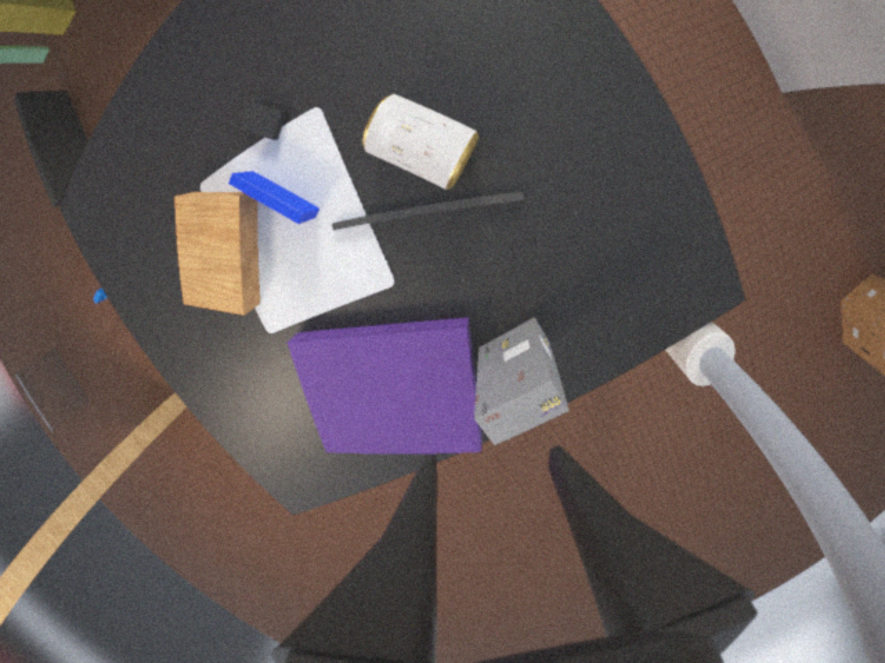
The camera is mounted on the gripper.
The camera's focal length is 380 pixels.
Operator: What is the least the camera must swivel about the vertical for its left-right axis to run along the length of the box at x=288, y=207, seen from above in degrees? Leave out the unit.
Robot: 31
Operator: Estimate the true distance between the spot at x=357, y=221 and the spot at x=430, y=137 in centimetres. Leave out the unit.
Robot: 15.4
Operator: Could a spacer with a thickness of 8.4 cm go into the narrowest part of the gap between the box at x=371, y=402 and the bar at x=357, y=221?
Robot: Yes.
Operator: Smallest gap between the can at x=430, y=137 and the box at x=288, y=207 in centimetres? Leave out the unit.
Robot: 10.4
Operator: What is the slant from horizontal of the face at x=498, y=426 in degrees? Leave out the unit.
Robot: 0
